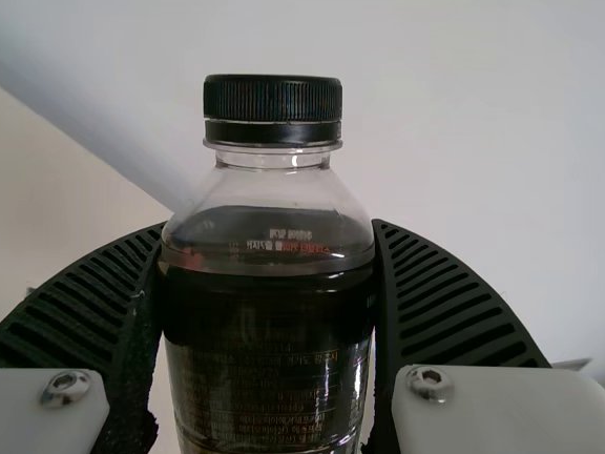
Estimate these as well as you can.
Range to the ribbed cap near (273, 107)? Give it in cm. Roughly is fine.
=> 10
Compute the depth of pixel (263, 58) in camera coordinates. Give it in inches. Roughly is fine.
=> 18
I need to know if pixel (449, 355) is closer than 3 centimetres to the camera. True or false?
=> false
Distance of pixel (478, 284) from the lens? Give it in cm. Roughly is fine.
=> 10
